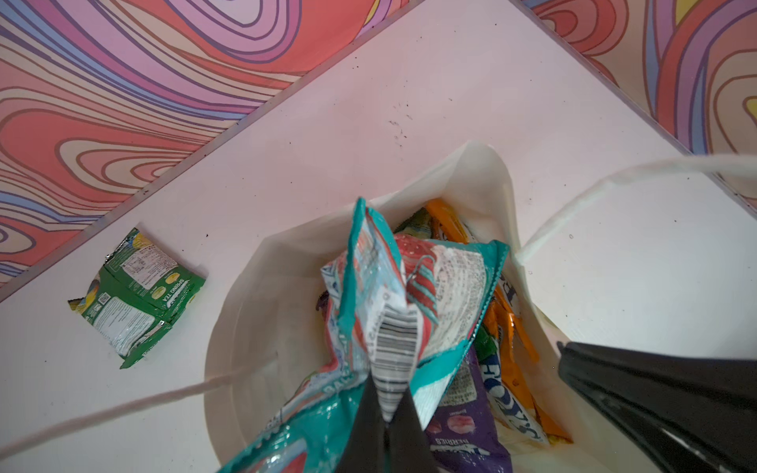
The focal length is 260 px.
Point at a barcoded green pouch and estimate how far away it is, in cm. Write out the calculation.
Pixel: (143, 288)
Endpoints: (100, 269), (169, 329)
Size in the image = sqrt((169 - 100)^2 + (329 - 269)^2) = 91 px
Actual size ≈ 13.2 cm
Distance from the camera = focal length * actual size / size in the image = 260 * 13.2 / 91 = 37.7 cm
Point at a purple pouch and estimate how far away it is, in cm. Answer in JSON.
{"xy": [461, 431], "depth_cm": 19.4}
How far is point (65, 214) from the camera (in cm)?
42.0
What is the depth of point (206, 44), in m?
0.37
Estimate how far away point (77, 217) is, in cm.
43.2
